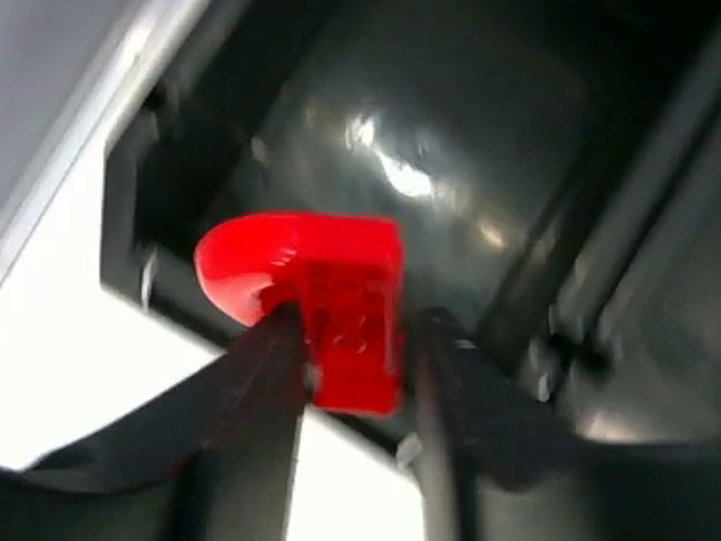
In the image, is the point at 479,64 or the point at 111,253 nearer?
the point at 111,253

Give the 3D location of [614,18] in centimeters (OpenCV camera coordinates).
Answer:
(8.7, -8.7, 24.9)

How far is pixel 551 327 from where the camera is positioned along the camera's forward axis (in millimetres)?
175

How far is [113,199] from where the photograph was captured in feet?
0.623

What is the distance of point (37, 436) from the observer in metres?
0.260

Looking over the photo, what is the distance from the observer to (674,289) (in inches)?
9.81

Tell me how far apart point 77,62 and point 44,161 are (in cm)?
4.0

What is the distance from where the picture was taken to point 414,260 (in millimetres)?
253

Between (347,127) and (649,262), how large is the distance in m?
0.119

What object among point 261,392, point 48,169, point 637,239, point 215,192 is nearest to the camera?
point 261,392

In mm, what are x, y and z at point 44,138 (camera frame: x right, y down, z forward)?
(-116, -49, 275)

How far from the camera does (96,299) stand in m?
0.260

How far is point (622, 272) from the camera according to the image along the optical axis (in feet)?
0.569

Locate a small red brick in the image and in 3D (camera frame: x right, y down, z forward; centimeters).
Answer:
[306,278], at (-0.9, 0.1, 13.4)

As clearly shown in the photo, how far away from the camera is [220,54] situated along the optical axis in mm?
185

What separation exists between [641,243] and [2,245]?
0.710 feet

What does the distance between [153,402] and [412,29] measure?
0.627 feet

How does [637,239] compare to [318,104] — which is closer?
[637,239]
